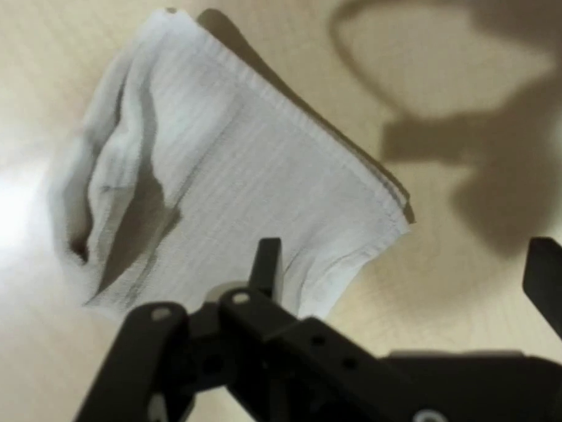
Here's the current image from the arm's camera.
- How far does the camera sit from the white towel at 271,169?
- 31.3 cm
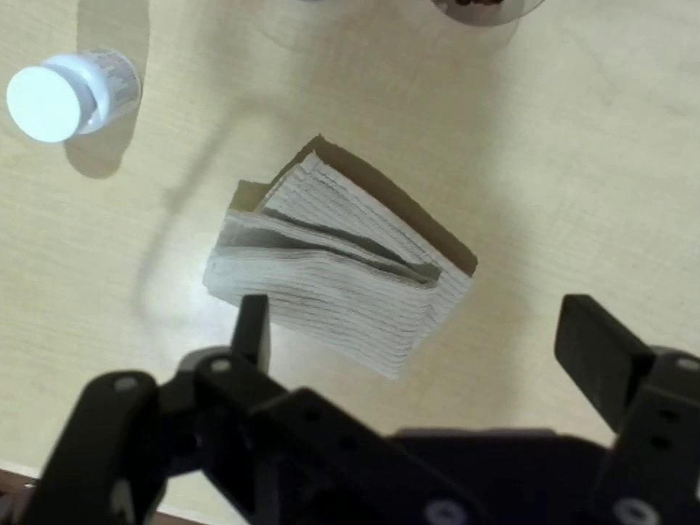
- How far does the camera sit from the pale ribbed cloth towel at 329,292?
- 44.4 cm
